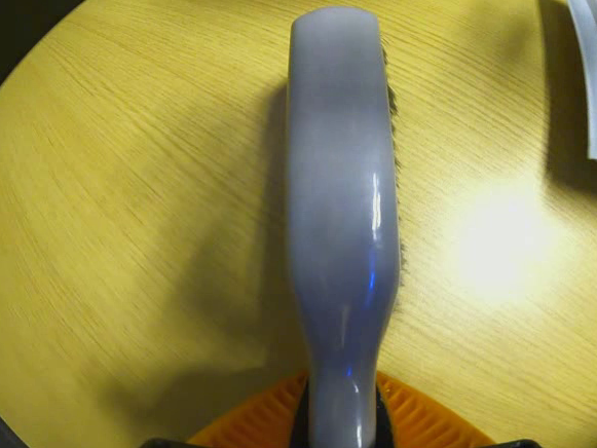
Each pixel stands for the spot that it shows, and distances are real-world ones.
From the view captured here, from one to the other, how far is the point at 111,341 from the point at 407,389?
16.8 centimetres

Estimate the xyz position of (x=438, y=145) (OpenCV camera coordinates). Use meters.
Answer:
(0.066, -0.043, 0.142)

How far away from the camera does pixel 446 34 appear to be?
0.15 meters

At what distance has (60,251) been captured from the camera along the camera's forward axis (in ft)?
0.59

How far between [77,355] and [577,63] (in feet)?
1.31

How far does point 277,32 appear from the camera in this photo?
0.17 meters

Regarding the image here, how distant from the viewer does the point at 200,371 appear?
0.15 meters

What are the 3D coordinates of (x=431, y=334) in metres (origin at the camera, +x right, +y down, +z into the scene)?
(0.059, 0.058, 0.134)

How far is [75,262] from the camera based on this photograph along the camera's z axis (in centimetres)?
17.6

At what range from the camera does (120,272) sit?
167mm

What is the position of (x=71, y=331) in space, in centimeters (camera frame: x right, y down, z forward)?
(-15.8, 8.1, 17.4)

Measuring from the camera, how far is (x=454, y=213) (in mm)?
137

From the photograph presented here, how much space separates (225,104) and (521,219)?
166 mm

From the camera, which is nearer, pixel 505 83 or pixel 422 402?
pixel 422 402

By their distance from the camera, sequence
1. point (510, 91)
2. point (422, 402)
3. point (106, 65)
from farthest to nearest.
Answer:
point (106, 65) → point (510, 91) → point (422, 402)

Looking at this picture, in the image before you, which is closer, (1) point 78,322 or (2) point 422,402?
(2) point 422,402

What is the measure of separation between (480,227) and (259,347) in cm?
12.3

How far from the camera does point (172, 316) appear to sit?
15.9 cm

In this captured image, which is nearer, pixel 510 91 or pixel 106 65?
pixel 510 91

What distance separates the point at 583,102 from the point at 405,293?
16.7cm

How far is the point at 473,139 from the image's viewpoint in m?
0.14

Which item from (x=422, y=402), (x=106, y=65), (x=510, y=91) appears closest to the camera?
(x=422, y=402)

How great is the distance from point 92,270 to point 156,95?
12.6 centimetres
